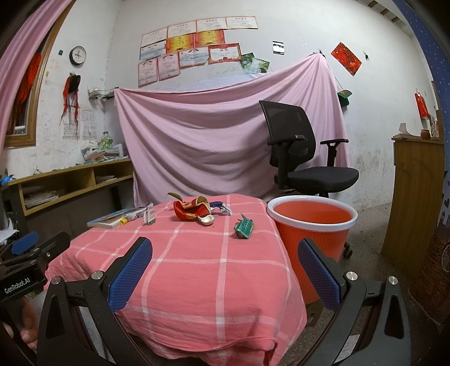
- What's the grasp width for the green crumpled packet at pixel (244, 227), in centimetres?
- 3.6 centimetres
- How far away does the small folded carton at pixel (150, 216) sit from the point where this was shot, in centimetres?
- 42.3 centimetres
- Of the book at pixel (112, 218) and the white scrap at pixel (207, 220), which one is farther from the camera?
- The book
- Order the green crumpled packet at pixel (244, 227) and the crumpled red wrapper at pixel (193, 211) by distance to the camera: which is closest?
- The green crumpled packet
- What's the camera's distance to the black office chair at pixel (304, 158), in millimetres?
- 1168 millimetres
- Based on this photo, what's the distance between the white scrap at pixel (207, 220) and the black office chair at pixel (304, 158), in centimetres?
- 104.5 centimetres
